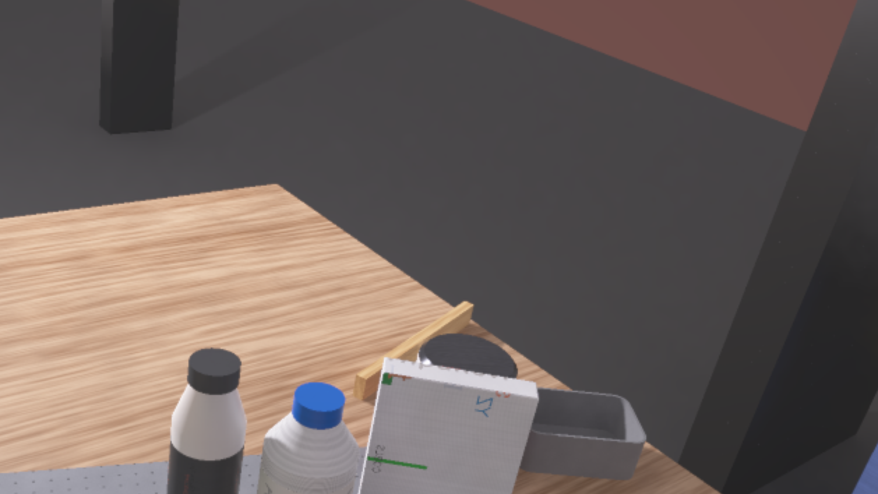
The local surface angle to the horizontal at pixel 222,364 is 0 degrees.
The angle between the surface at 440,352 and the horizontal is 0 degrees.
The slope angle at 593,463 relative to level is 90 degrees.
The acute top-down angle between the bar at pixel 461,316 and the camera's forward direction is 25 degrees.
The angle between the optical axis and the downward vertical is 66 degrees.
